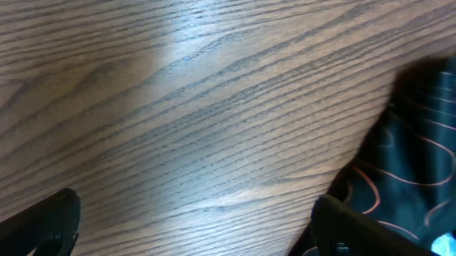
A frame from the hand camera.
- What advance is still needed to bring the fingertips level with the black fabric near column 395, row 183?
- 9.4 cm
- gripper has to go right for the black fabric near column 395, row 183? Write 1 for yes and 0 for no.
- 1
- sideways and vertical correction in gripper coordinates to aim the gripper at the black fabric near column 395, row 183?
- right by 16.2 cm and down by 7.4 cm
